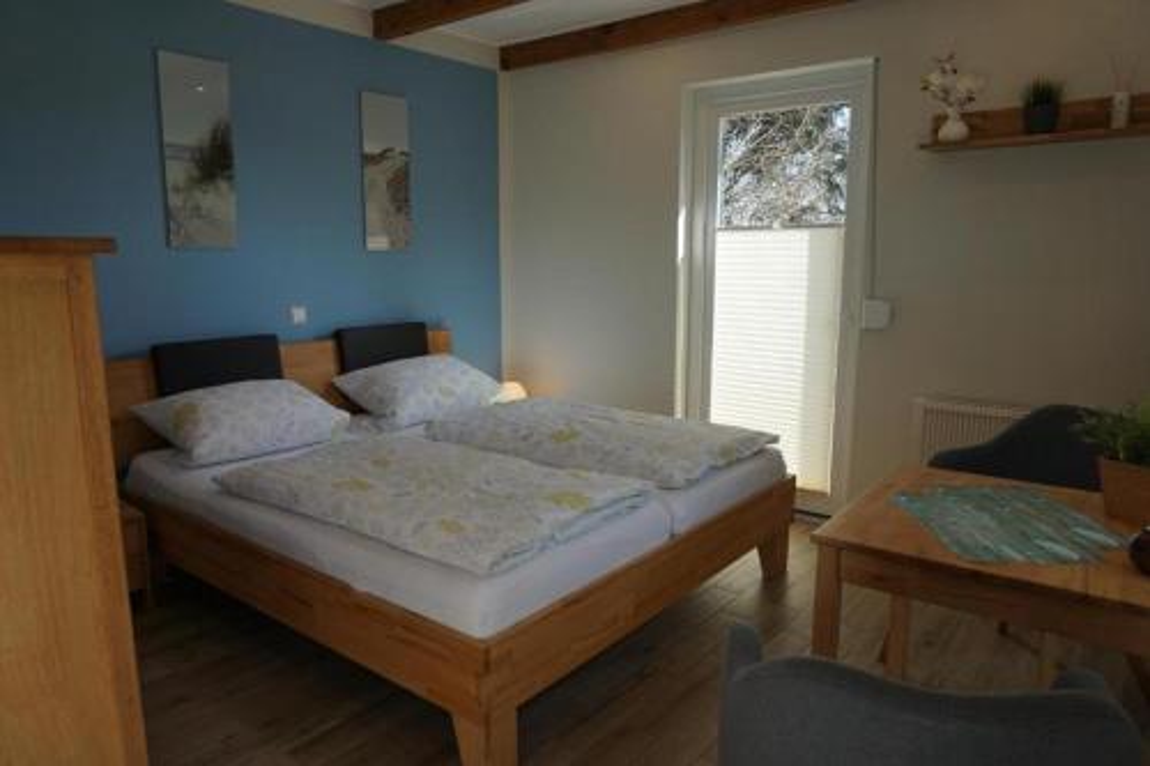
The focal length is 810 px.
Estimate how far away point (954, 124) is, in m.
3.209
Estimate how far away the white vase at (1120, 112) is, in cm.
287.7
